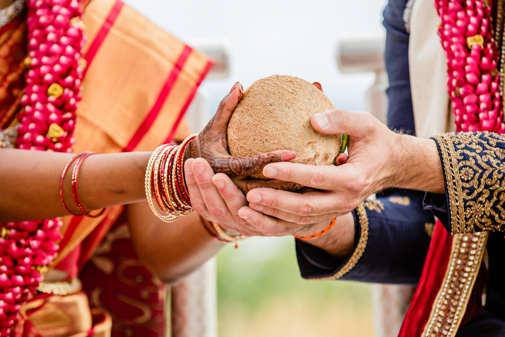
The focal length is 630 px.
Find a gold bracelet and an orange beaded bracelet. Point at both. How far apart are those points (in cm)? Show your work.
Gold bracelet: at (148, 186), depth ~ 63.9 cm
Orange beaded bracelet: at (319, 233), depth ~ 67.2 cm
Difference across the image ~ 18.3 cm
Depth difference = 67.2 - 63.9 = 3.3 cm
Straight-line distance = sqrt(difference across the image**2 + depth difference**2) = sqrt(18.3**2 + 3.3**2) = 18.6 cm
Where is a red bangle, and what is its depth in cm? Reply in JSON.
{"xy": [75, 186], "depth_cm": 65.2}
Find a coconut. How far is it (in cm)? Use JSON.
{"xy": [281, 121], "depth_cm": 57.1}
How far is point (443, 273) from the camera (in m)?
0.711
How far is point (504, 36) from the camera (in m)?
0.744
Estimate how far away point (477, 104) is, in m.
0.737
